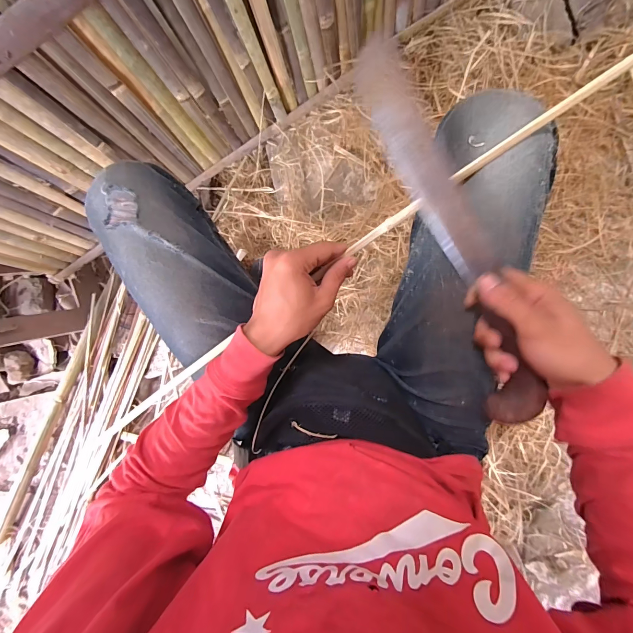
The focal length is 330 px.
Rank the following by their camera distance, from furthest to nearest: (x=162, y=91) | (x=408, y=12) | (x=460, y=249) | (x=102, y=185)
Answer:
1. (x=408, y=12)
2. (x=162, y=91)
3. (x=102, y=185)
4. (x=460, y=249)

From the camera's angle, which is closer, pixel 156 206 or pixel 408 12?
pixel 156 206

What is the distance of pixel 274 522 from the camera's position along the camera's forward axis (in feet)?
1.184

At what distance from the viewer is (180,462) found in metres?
0.347

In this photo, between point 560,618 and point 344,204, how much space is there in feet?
2.553

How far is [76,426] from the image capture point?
889mm

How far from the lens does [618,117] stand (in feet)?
2.434

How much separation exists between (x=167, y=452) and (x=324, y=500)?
183 mm

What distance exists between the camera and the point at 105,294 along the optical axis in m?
0.897

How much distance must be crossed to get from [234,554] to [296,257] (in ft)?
0.952

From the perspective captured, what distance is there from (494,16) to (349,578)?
1.114 metres

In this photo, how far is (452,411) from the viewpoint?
1.326 feet

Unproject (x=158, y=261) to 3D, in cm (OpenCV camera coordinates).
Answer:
(-19.7, -6.8, 40.9)

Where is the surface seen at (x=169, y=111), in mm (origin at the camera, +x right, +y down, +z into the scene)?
(-294, -411, 660)

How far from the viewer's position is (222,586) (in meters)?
0.278

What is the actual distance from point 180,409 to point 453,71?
0.928m

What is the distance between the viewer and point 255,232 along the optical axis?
0.880 m

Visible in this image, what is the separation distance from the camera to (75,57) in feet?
1.638

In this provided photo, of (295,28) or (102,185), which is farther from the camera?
(295,28)

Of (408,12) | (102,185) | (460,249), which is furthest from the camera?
(408,12)

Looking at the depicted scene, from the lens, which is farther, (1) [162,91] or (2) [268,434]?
(1) [162,91]

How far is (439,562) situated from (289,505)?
6.56 inches

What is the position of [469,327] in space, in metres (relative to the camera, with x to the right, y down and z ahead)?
(0.166, 0.012, 0.357)
